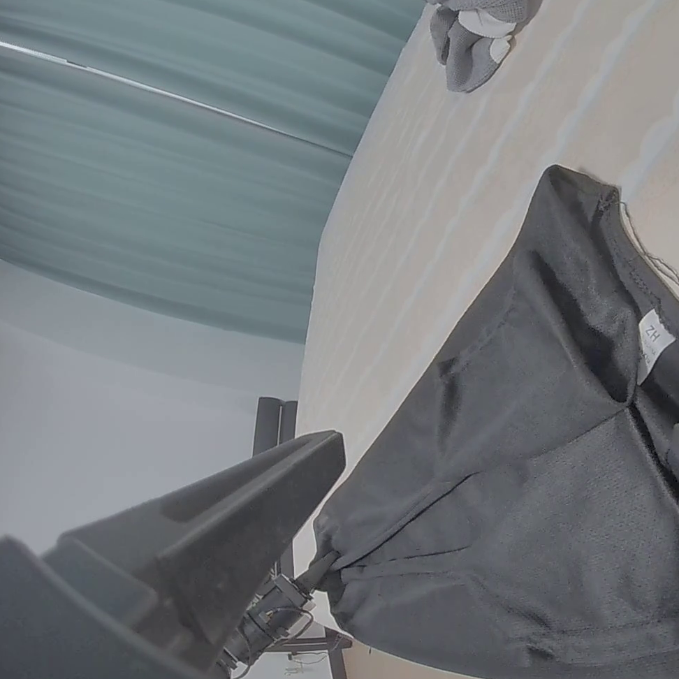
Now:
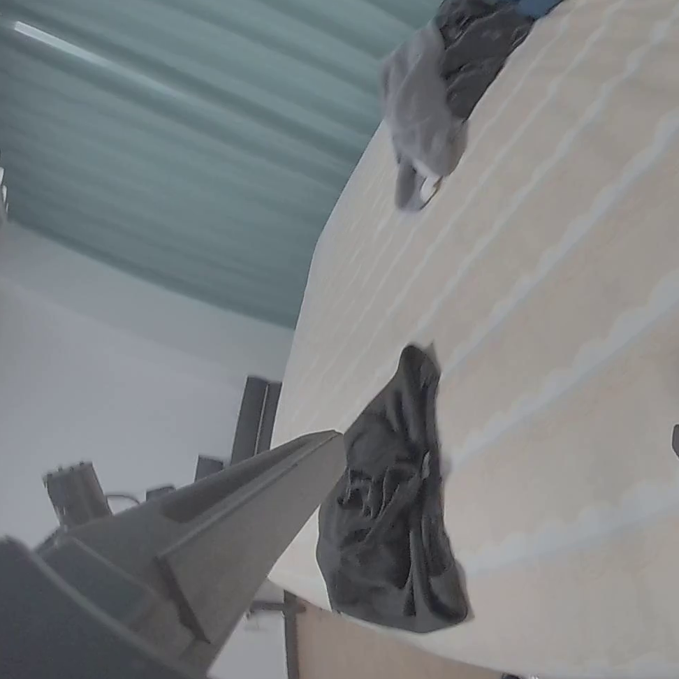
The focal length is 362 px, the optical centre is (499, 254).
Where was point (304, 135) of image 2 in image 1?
[300, 122]
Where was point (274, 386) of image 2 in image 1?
[290, 403]
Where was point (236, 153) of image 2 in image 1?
[228, 151]
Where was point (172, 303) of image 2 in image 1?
[173, 327]
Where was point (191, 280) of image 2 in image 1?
[190, 300]
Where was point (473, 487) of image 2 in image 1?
out of view
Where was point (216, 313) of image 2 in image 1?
[219, 333]
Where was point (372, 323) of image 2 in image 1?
[435, 233]
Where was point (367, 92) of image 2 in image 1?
[366, 66]
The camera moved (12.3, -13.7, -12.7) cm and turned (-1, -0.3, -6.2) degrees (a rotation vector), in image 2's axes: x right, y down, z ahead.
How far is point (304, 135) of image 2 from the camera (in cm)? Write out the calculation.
In image 1: (300, 122)
Lens distortion: too large to triangulate
Depth by eye ≈ 159.4 cm
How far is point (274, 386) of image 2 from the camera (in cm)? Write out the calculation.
In image 1: (290, 403)
Lens distortion: too large to triangulate
Depth by eye ≈ 229.9 cm
